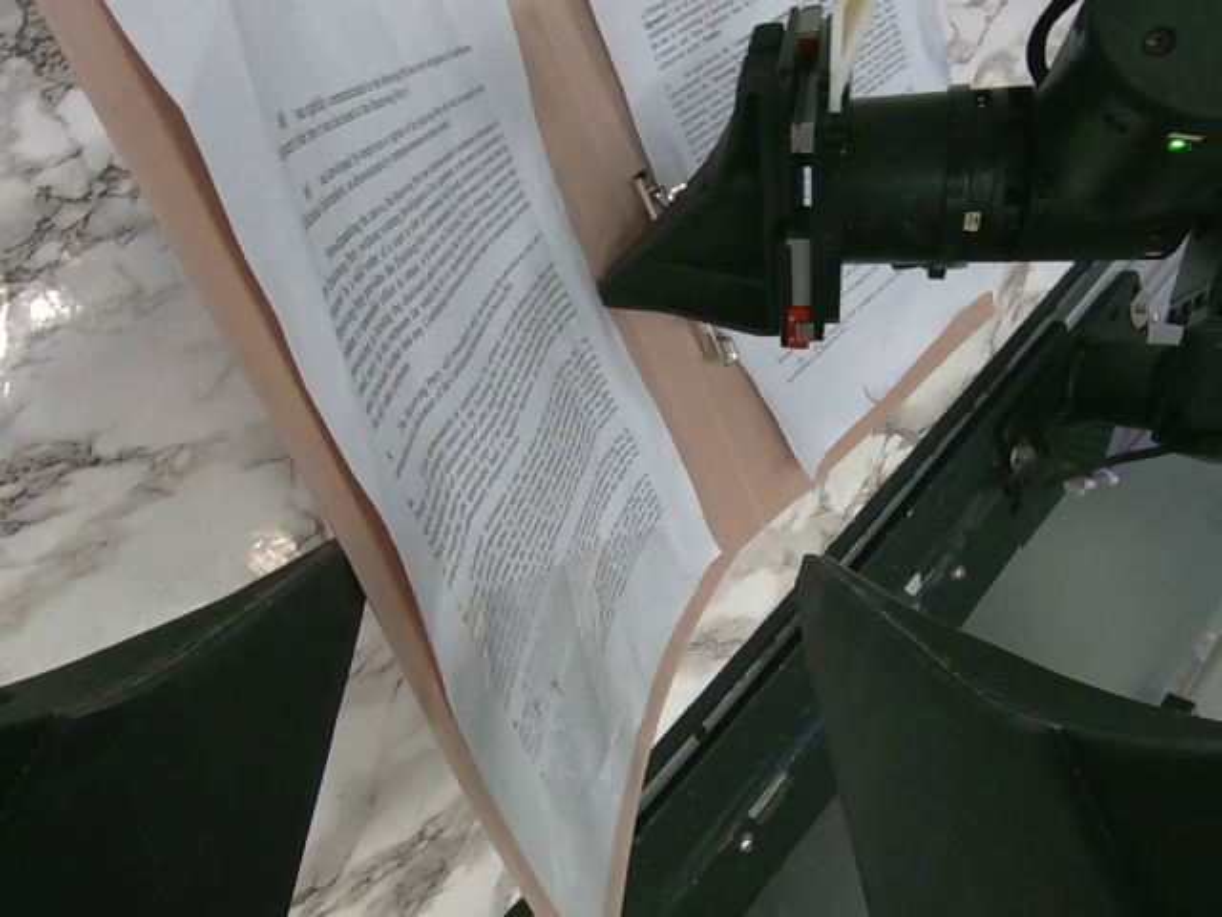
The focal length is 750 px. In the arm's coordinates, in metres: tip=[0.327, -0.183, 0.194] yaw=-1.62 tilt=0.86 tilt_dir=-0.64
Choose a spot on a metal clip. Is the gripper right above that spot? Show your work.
Metal clip: pixel (718, 348)
Going straight down, the gripper lands at: (358, 443)
Gap right in the image: about 0.177 m
Gap up in the image: about 0.033 m
Image right, in the arm's axes = (cos(yaw), sin(yaw)) = (cos(-1.62), sin(-1.62)) = (-0.049, -0.999)
Image up, in the arm's axes = (-sin(yaw), cos(yaw)) = (0.999, -0.049)
Move = gap right * image right + gap up * image up = 0.177 * (-0.049, -0.999) + 0.033 * (0.999, -0.049) = (0.024, -0.178) m
New position = tip + move = (0.327, -0.183) + (0.024, -0.178) = (0.351, -0.361) m
Length of the move = sqrt(0.024^2 + (-0.178)^2) = 0.180 m
Lined up (within 0.02 m)? 0.180 >= 0.02, so no
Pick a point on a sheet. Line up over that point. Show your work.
Sheet: pixel (676, 48)
Going straight down, the gripper lands at: (358, 443)
Gap right in the image: about 0.149 m
Gap up in the image: about 0.167 m
Image right, in the arm's axes = (cos(yaw), sin(yaw)) = (cos(-1.62), sin(-1.62)) = (-0.049, -0.999)
Image up, in the arm's axes = (-sin(yaw), cos(yaw)) = (0.999, -0.049)
Move = gap right * image right + gap up * image up = 0.149 * (-0.049, -0.999) + 0.167 * (0.999, -0.049) = (0.160, -0.157) m
New position = tip + move = (0.327, -0.183) + (0.160, -0.157) = (0.487, -0.340) m
Length of the move = sqrt(0.160^2 + (-0.157)^2) = 0.224 m
Lined up to begin with (within 0.02 m)? 0.224 >= 0.02, so no
